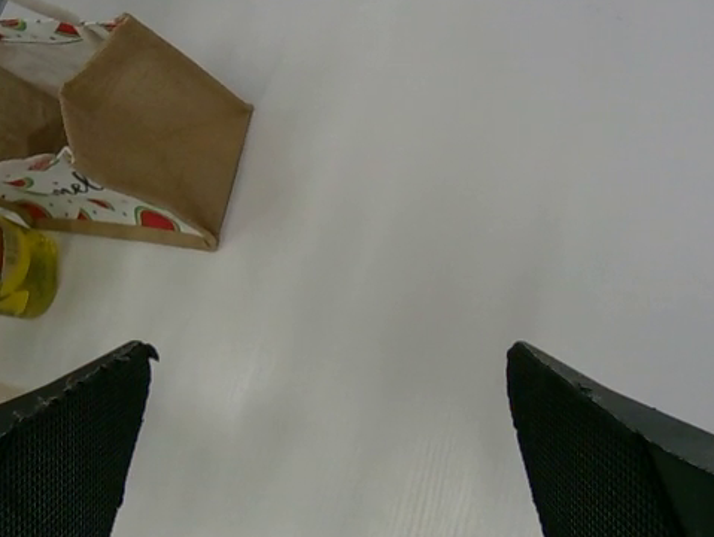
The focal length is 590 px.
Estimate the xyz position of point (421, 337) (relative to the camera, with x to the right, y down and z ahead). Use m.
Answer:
(0.045, 0.049, 0.412)

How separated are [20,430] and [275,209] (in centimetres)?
40.5

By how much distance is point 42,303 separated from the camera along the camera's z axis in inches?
20.74

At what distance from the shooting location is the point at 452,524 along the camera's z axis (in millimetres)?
370

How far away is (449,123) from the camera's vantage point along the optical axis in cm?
45.5

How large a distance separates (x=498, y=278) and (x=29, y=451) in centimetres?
35.2

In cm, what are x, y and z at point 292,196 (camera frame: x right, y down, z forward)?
(-5.3, -6.0, 48.1)

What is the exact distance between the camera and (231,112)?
499mm

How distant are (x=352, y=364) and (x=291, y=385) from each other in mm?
50

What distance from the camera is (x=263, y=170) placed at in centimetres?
49.8

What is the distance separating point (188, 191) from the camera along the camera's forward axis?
1.521 feet

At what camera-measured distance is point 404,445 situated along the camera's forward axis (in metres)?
0.394

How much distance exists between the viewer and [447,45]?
47.6 cm

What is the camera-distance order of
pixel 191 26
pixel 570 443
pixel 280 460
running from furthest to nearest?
pixel 191 26 → pixel 280 460 → pixel 570 443

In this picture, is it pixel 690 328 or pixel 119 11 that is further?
pixel 119 11

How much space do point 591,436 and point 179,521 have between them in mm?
405

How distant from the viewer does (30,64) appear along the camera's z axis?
0.488 metres

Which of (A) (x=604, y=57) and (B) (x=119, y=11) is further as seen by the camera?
(B) (x=119, y=11)

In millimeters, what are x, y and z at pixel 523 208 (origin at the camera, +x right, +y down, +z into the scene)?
(118, -43, 416)

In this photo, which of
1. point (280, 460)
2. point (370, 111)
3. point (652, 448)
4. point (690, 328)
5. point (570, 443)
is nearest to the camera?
point (652, 448)

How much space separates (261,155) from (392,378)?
225 millimetres

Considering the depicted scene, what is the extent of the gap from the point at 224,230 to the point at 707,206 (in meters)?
0.357

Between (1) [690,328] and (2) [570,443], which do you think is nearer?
(2) [570,443]
